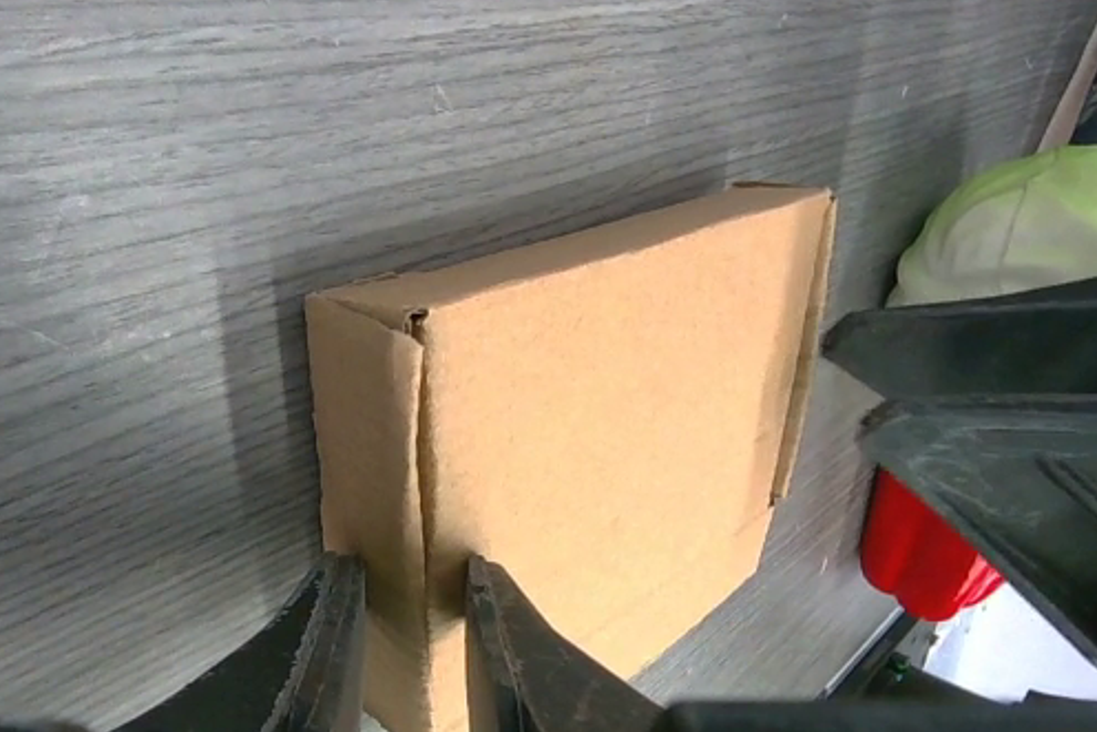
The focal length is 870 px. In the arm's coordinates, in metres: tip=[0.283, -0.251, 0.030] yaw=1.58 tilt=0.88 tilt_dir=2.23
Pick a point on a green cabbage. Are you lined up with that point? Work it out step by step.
Green cabbage: pixel (1027, 220)
Spot straight below the gripper: (341, 536)
Error right in the image ≈ 0.239 m
Error up in the image ≈ 0.044 m
Image right, in the arm's axes = (cos(yaw), sin(yaw)) = (cos(1.58), sin(1.58)) = (-0.009, 1.000)
Image up, in the arm's axes = (-sin(yaw), cos(yaw)) = (-1.000, -0.009)
Move = error right × image right + error up × image up = 0.239 × (-0.009, 1.000) + 0.044 × (-1.000, -0.009) = (-0.046, 0.239) m
Target = tip + move = (0.283, -0.251) + (-0.046, 0.239) = (0.237, -0.012) m
Length of the move = √((-0.046)² + 0.239²) = 0.243 m
Lined up (within 0.02 m)? 0.243 ≥ 0.02, so no
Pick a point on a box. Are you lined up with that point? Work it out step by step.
Box: pixel (607, 419)
Spot straight below the gripper: (341, 536)
Error right in the image ≈ 0.040 m
Error up in the image ≈ 0.021 m
Image right, in the arm's axes = (cos(yaw), sin(yaw)) = (cos(1.58), sin(1.58)) = (-0.009, 1.000)
Image up, in the arm's axes = (-sin(yaw), cos(yaw)) = (-1.000, -0.009)
Move = error right × image right + error up × image up = 0.040 × (-0.009, 1.000) + 0.021 × (-1.000, -0.009) = (-0.021, 0.040) m
Target = tip + move = (0.283, -0.251) + (-0.021, 0.040) = (0.262, -0.211) m
Length of the move = √((-0.021)² + 0.040²) = 0.045 m
Lined up (within 0.02 m)? 0.045 ≥ 0.02, so no
